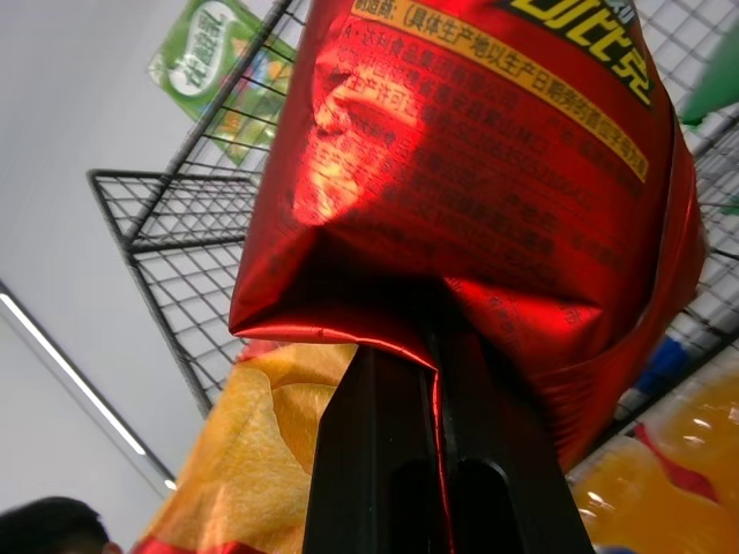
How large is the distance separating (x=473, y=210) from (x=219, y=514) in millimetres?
84

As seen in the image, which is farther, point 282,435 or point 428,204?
point 282,435

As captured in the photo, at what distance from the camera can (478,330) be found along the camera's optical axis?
0.244 ft

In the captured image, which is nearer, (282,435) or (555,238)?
(555,238)

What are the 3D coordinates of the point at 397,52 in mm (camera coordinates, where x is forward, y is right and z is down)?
(67, 4, -33)

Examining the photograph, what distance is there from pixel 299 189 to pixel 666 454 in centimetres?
22.8

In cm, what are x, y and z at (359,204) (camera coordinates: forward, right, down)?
(6.9, -0.2, -1.1)

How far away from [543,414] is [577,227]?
0.107 ft

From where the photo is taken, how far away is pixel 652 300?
0.080m

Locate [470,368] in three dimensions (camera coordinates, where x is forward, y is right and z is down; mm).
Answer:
(67, 15, 13)

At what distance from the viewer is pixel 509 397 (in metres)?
0.066

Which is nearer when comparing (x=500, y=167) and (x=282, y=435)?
(x=500, y=167)

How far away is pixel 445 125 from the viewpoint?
0.217ft

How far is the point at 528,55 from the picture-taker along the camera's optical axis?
0.065 metres

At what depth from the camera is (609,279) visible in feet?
0.240

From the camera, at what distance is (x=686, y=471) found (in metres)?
0.209

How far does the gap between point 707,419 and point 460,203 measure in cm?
20.5

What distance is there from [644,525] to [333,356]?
21.3 cm

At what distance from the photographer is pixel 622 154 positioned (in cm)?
7.2

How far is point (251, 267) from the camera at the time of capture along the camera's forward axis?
0.271 ft

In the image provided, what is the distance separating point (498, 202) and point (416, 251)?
1.4cm
